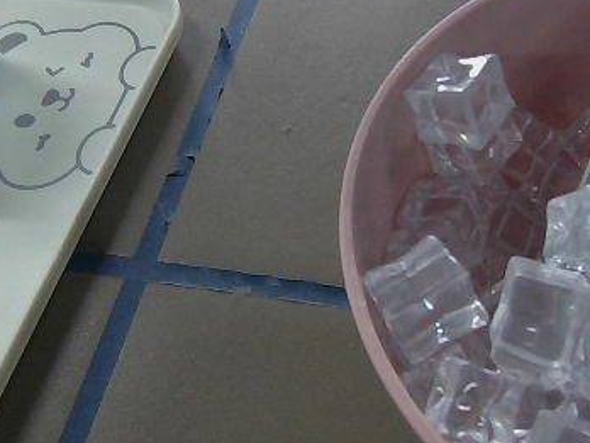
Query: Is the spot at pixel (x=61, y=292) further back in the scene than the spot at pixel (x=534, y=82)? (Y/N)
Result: Y
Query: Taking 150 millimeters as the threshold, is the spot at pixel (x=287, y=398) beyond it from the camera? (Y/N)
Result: Y
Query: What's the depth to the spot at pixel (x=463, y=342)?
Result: Looks like 215 millimeters.
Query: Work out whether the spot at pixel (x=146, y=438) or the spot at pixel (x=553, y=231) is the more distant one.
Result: Probably the spot at pixel (x=146, y=438).
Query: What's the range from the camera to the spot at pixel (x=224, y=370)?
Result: Estimated at 296 millimeters.
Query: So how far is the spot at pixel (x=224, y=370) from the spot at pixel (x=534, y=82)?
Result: Around 153 millimeters, point to point.
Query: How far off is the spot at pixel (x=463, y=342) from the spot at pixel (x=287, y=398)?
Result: Close to 91 millimeters.
